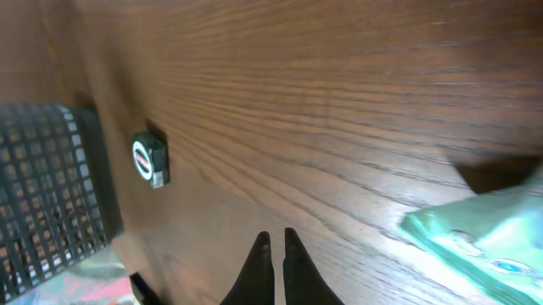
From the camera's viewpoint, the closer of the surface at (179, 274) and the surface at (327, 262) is the surface at (327, 262).
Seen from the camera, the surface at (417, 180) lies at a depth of 6 inches.
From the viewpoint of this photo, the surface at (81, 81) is 25 inches away.
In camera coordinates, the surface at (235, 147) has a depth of 10 inches.
